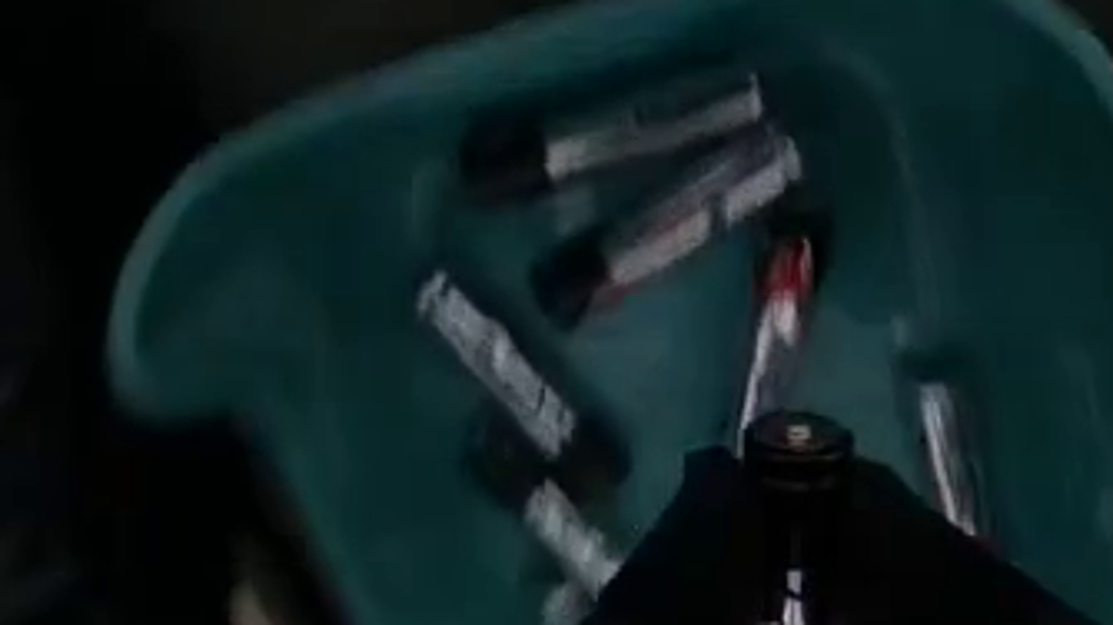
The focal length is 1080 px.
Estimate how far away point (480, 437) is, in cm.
16.6
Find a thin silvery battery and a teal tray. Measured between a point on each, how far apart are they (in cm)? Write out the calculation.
Thin silvery battery: pixel (579, 443), depth ≈ 16.9 cm
Teal tray: pixel (254, 337), depth ≈ 13.7 cm
Gap across the image ≈ 4.2 cm
Depth gap = 16.9 - 13.7 = 3.2 cm
Distance = √(gap across the image² + depth gap²) = √(4.2² + 3.2²) = 5.3 cm
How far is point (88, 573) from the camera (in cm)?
11.4
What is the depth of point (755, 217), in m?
0.161
